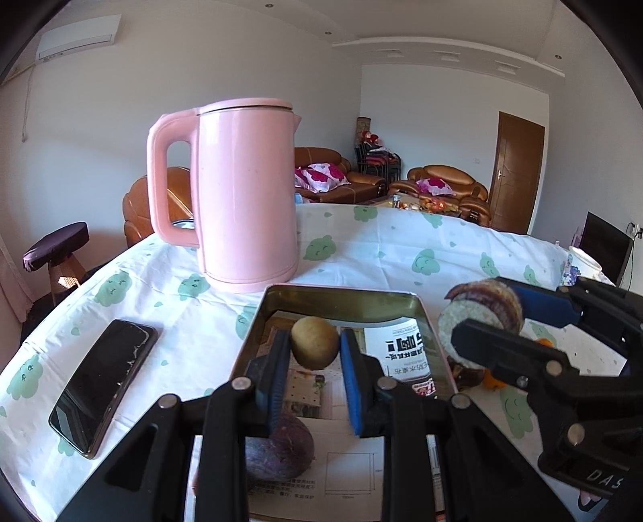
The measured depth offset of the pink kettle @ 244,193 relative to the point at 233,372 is 11.1 centimetres.
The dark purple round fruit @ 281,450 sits 10.0 centimetres from the camera.
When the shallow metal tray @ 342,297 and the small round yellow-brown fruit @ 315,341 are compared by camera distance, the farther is the shallow metal tray.
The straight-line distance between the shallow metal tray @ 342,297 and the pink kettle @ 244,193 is 15.2 centimetres.
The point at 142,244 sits 35.5 centimetres from the camera.
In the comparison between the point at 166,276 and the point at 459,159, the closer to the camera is the point at 166,276.
